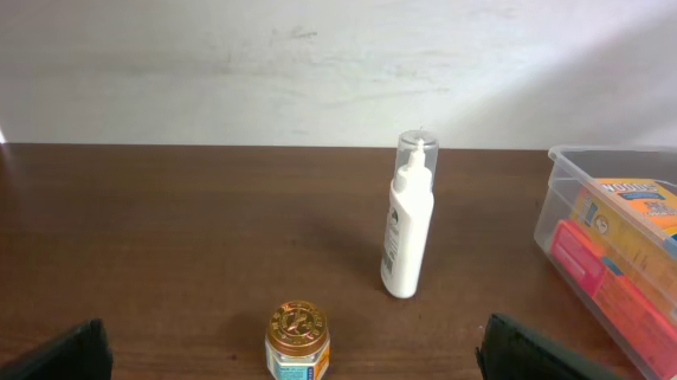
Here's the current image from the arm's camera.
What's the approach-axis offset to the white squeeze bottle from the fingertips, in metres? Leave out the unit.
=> 0.19
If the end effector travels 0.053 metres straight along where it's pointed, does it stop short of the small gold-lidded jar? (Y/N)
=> Y.
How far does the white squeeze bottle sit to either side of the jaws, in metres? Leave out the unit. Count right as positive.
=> 0.09
